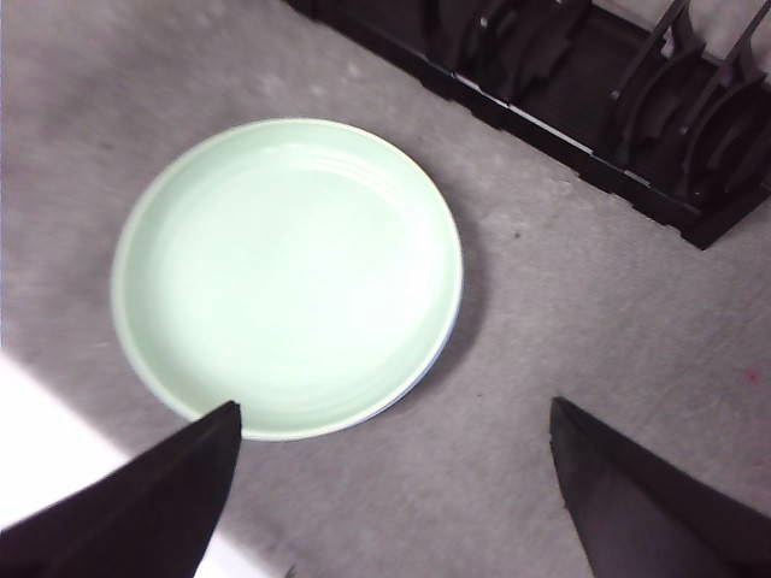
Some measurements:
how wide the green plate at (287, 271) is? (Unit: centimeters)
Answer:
Approx. 21.0 cm.
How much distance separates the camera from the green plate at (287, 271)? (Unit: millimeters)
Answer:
Approx. 353 mm.
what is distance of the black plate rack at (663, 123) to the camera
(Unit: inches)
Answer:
Approx. 13.7 in.
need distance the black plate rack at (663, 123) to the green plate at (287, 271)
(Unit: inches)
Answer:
Approx. 10.2 in.
